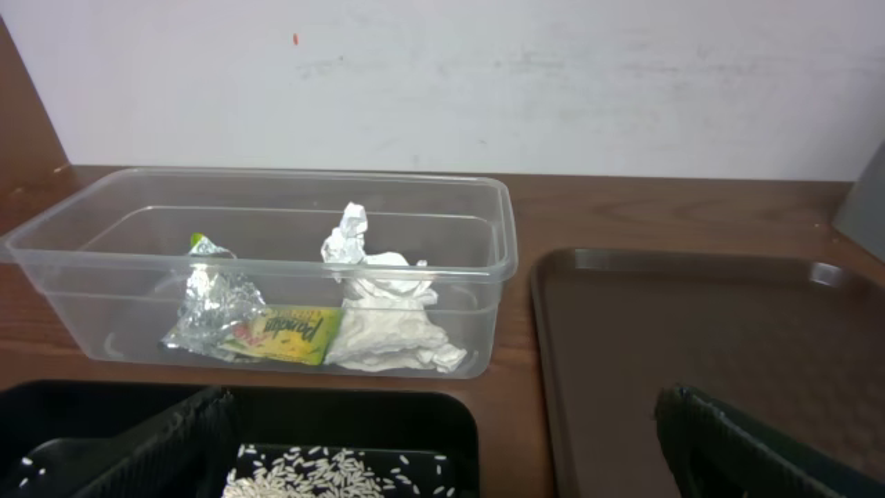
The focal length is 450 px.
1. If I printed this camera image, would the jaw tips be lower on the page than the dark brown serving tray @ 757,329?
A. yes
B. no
A
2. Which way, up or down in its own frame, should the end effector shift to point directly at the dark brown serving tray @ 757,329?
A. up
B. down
B
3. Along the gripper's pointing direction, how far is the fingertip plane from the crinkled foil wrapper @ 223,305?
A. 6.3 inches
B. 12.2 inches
A
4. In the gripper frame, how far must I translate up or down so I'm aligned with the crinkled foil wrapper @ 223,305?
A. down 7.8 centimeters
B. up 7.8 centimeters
A
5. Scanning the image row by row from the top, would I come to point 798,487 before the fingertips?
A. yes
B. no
B
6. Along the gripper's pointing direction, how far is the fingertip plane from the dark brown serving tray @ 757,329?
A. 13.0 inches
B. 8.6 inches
B
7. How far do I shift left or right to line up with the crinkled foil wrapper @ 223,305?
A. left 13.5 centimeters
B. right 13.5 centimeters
A
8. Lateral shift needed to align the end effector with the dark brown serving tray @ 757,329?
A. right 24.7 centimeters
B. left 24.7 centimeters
A
